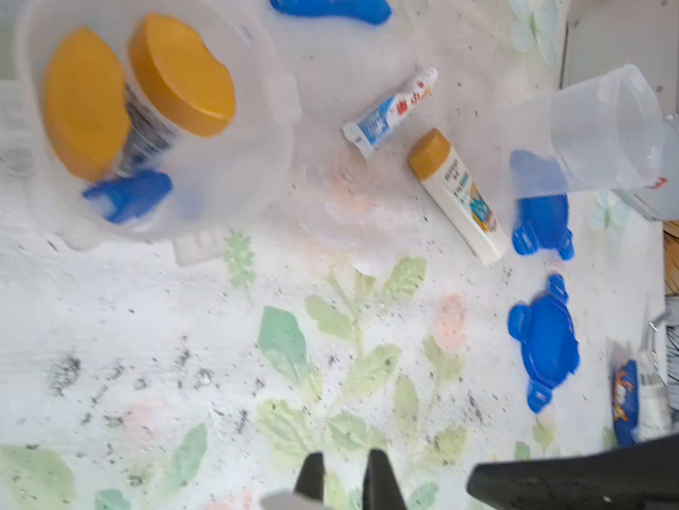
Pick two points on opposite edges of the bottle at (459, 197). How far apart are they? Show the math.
Physical size ≈ 12.1 cm
Opposite edges: (419, 140), (500, 256)
Apparent size = √((500 − 419)² + (256 − 140)²) = 141 px
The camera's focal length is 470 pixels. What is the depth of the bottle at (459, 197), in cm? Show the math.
Distance = focal length × physical size ÷ apparent size = 470 × 12.1 ÷ 141 = 40.3 cm
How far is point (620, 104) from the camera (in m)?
0.349
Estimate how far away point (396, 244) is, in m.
0.375
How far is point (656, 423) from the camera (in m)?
0.534
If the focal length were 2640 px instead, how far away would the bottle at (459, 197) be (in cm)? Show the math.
Distance = focal length × physical size ÷ apparent size = 2640 × 12.1 ÷ 141 = 226.6 cm
